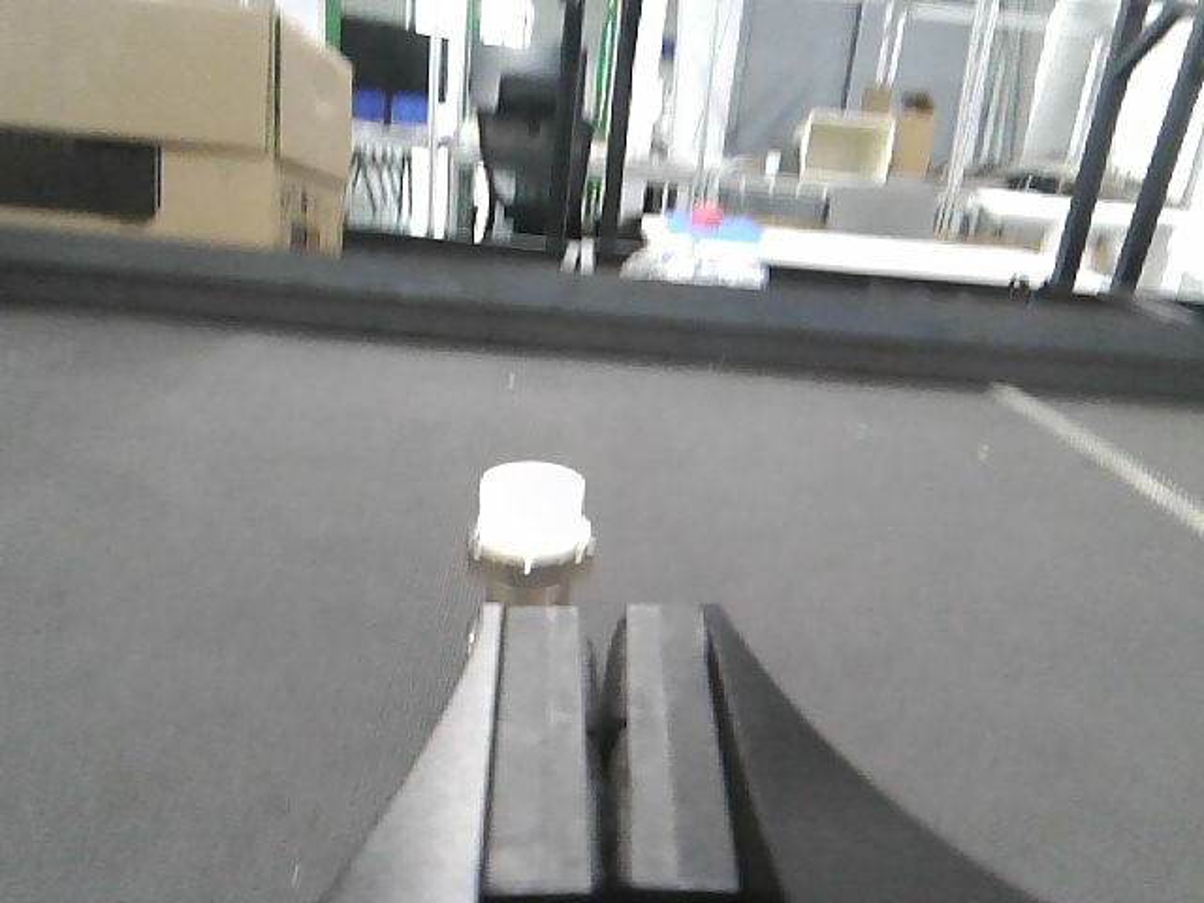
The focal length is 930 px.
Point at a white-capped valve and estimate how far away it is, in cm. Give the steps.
Position in the image: (529, 525)
Opposite edges: (476, 517), (586, 517)
Apparent span = 586 − 476 = 110 px
Physical span ≈ 4.1 cm
Distance from the camera = focal length × physical span / apparent span = 930 × 4.1 / 110 = 34.7 cm
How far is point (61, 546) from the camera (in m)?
0.490
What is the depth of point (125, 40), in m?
0.877
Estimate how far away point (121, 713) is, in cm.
36.1
